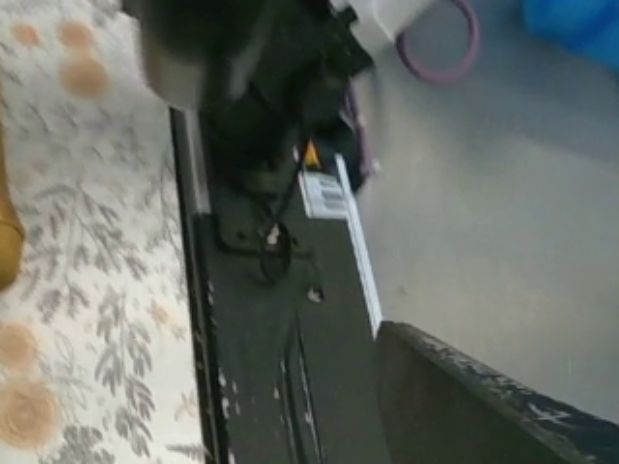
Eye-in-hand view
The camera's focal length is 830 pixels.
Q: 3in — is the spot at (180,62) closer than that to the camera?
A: no
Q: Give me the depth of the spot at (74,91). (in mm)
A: 585mm
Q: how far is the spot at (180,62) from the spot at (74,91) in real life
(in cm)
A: 47.8cm
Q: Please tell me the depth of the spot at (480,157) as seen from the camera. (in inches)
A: 29.3in
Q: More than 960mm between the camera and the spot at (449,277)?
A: no
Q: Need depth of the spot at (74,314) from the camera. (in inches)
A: 19.6in
